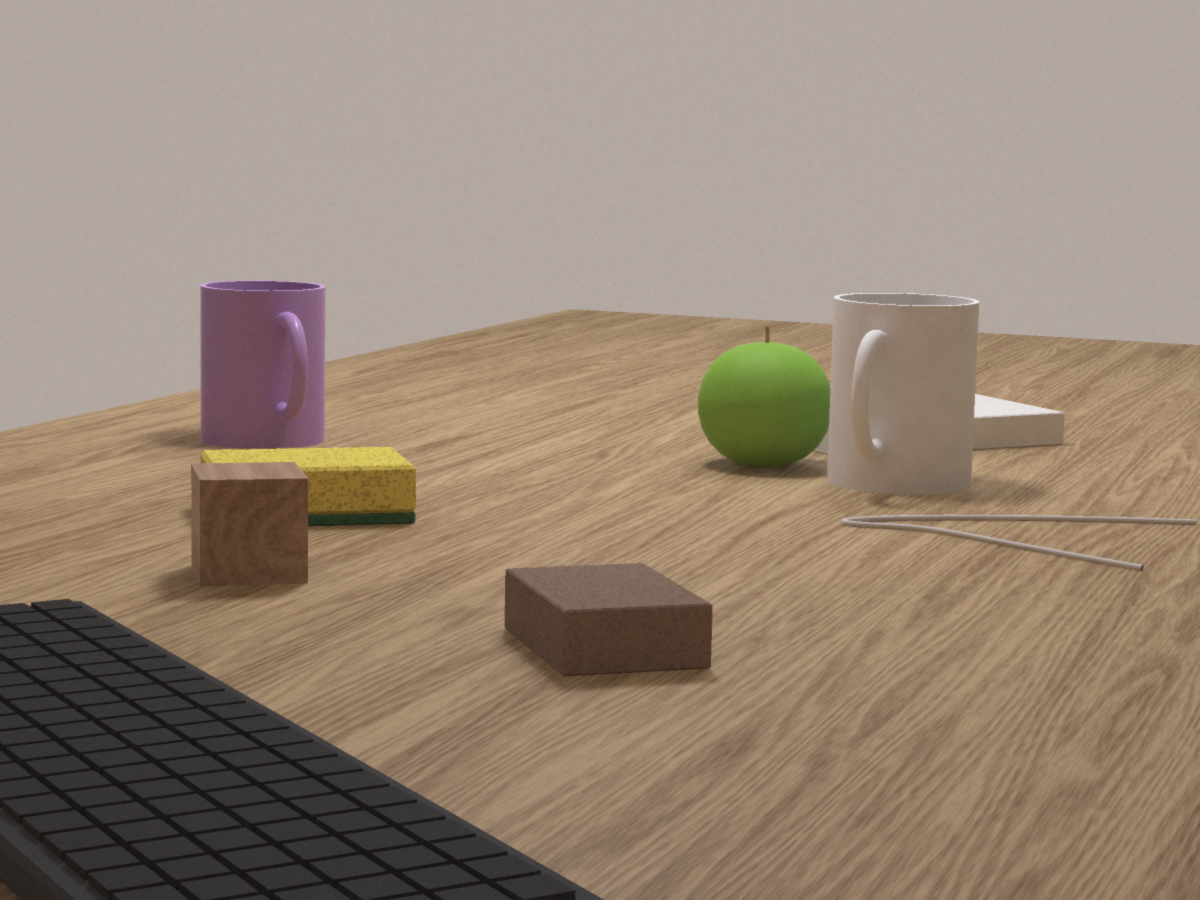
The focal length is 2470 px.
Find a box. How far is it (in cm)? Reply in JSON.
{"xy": [607, 619], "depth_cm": 97.6}
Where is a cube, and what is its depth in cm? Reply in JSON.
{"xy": [249, 523], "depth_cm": 113.1}
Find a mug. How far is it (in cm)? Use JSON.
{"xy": [902, 393], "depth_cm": 141.9}
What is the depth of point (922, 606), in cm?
112.1
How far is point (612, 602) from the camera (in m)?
0.99
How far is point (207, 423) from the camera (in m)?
1.56
